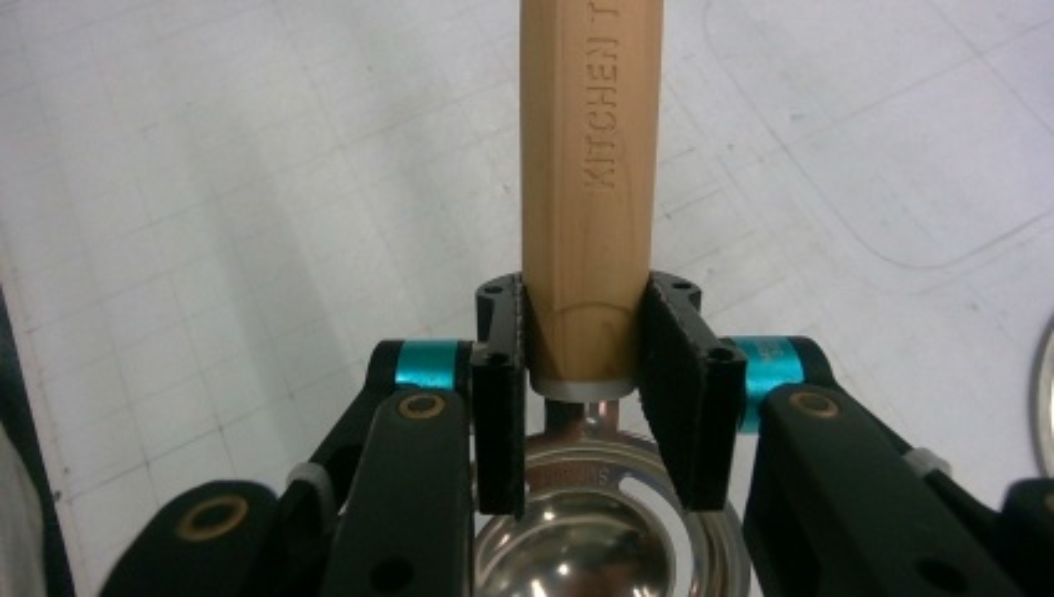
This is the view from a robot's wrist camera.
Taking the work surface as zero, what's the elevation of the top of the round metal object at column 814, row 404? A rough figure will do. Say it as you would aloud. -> Eleven centimetres
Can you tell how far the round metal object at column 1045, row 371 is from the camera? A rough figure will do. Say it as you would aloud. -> Eighteen centimetres
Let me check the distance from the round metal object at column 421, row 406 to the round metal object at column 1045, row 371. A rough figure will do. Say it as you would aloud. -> Twenty-two centimetres
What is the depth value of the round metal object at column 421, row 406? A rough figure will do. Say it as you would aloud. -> Seven centimetres
